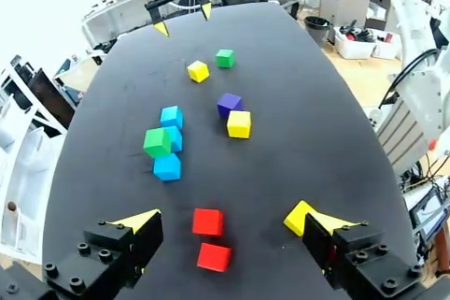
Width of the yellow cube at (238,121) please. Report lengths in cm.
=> 3.4
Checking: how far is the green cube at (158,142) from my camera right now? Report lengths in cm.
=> 25.0
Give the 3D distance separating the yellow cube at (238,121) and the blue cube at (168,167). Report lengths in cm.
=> 12.2
